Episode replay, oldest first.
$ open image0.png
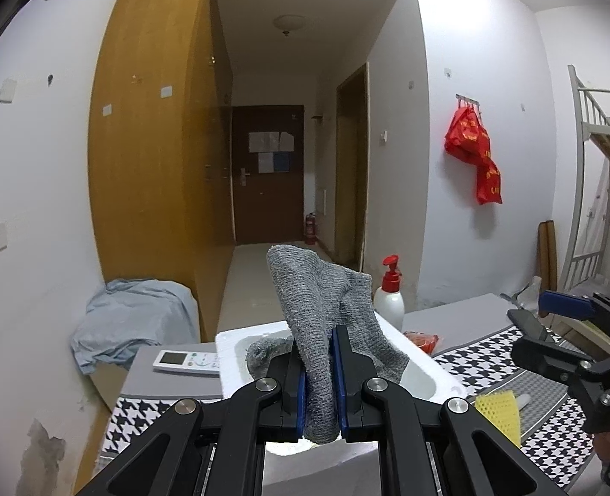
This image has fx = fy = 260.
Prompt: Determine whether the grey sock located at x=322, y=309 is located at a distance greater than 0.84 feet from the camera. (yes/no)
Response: No

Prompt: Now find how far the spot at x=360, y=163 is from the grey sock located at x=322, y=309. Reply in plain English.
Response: The distance from the grey sock located at x=322, y=309 to the spot at x=360, y=163 is 7.8 feet.

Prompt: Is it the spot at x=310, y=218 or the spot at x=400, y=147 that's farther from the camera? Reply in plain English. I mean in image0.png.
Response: Between the spot at x=310, y=218 and the spot at x=400, y=147, the greater distance from the camera belongs to the spot at x=310, y=218.

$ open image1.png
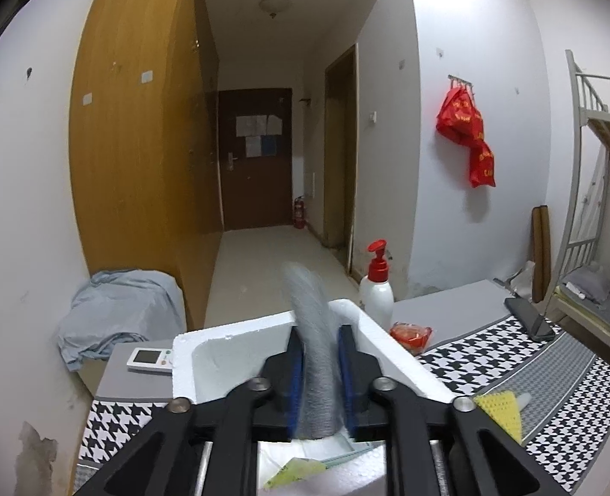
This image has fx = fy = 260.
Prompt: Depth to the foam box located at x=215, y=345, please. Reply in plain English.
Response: The foam box located at x=215, y=345 appears at a camera distance of 0.7 feet.

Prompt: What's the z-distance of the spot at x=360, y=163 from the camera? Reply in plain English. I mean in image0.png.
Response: The spot at x=360, y=163 lies at roughly 7.5 feet from the camera.

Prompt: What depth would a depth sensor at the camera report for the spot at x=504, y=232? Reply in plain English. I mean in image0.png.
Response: The spot at x=504, y=232 sits 4.9 feet from the camera.

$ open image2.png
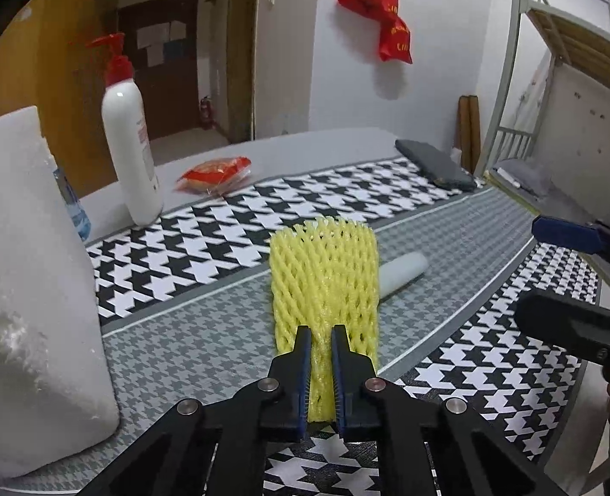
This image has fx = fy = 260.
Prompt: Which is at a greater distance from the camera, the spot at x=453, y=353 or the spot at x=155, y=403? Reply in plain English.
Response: Comparing the spot at x=155, y=403 and the spot at x=453, y=353, the more distant object is the spot at x=453, y=353.

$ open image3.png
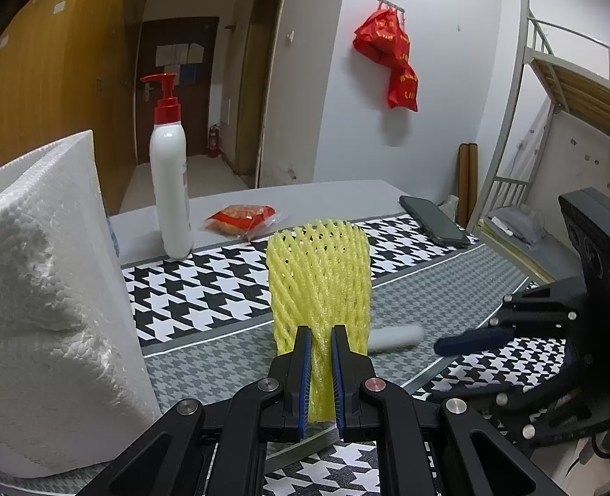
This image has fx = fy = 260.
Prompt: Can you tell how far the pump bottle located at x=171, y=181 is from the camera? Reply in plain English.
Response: Seen from the camera, the pump bottle located at x=171, y=181 lies at a depth of 0.7 feet.

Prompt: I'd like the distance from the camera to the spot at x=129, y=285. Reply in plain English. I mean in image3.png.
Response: The photo places the spot at x=129, y=285 at a depth of 0.7 feet.

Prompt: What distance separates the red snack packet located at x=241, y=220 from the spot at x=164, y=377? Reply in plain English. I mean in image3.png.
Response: Taking depth into account, the red snack packet located at x=241, y=220 and the spot at x=164, y=377 are 0.7 feet apart.

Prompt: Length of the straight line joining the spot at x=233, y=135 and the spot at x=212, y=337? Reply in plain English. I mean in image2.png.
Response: Straight-line distance, the spot at x=233, y=135 to the spot at x=212, y=337: 9.0 feet.

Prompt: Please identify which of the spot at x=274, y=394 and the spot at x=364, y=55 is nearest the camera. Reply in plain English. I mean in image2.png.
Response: Comparing the spot at x=274, y=394 with the spot at x=364, y=55, the nearer to the camera is the spot at x=274, y=394.

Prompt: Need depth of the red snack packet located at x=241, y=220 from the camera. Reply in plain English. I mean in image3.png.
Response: Relative to the camera, the red snack packet located at x=241, y=220 sits at a depth of 1.0 feet.

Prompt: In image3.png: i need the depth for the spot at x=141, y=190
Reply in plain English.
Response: The camera sees the spot at x=141, y=190 at a depth of 7.3 feet.

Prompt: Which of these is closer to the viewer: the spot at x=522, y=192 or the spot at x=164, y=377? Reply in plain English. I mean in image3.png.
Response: Comparing the spot at x=522, y=192 and the spot at x=164, y=377, the smaller distance from the camera belongs to the spot at x=164, y=377.

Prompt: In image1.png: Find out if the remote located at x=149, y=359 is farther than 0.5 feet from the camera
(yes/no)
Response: Yes

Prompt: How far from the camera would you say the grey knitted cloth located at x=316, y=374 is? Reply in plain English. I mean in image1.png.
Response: Seen from the camera, the grey knitted cloth located at x=316, y=374 lies at a depth of 0.3 feet.

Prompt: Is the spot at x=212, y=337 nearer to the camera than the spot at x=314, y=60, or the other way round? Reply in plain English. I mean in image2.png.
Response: In the comparison between the spot at x=314, y=60 and the spot at x=212, y=337, the closer to the camera is the spot at x=212, y=337.

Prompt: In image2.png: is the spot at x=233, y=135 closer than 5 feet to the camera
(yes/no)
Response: No

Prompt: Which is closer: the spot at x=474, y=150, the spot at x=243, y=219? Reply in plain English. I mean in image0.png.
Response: Of the spot at x=243, y=219 and the spot at x=474, y=150, the one nearer the lens is the spot at x=474, y=150.

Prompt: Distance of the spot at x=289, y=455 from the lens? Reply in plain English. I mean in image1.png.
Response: The distance from the camera to the spot at x=289, y=455 is 0.7 feet.

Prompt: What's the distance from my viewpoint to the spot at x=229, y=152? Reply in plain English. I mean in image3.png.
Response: Relative to the camera, the spot at x=229, y=152 sits at a depth of 9.3 feet.

